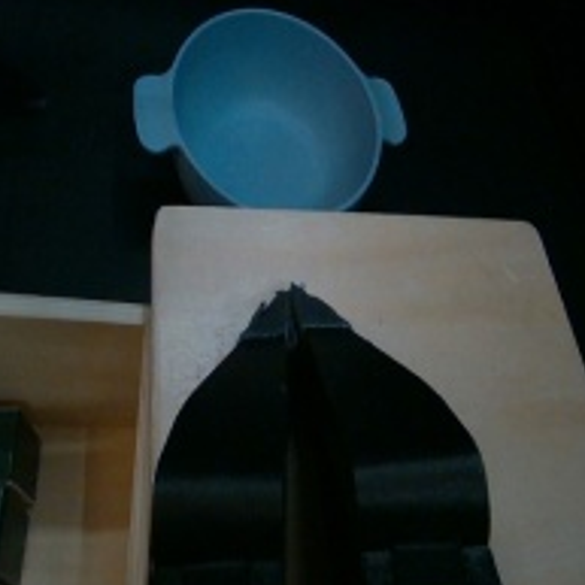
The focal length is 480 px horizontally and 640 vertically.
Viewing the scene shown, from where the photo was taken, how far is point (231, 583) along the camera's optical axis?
0.228 feet

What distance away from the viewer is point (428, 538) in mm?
73

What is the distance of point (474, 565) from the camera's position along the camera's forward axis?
7.2 cm

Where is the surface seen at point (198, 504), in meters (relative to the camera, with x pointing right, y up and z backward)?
(-0.014, -0.024, -0.071)

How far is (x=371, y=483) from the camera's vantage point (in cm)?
7.4

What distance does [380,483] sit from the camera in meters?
0.073

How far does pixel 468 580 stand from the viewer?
0.071 metres

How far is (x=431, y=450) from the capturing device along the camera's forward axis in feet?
0.252

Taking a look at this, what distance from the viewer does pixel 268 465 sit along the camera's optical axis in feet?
0.245

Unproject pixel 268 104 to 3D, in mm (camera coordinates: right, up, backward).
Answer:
(-20, 116, -389)

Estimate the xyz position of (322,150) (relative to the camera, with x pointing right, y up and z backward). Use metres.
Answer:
(0.024, 0.085, -0.379)

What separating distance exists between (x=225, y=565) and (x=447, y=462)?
0.036 meters

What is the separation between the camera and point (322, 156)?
1.242 ft

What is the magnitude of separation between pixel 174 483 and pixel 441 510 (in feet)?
0.132
